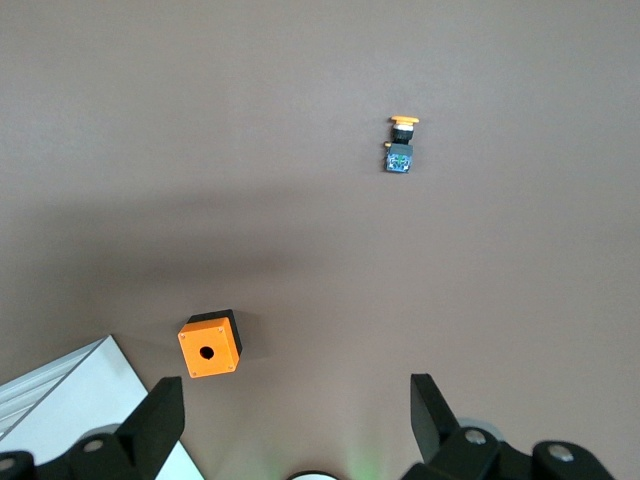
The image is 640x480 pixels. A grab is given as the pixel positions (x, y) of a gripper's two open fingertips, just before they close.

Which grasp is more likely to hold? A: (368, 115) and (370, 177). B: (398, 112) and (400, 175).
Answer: B

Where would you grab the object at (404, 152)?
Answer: [[380, 141], [417, 147]]

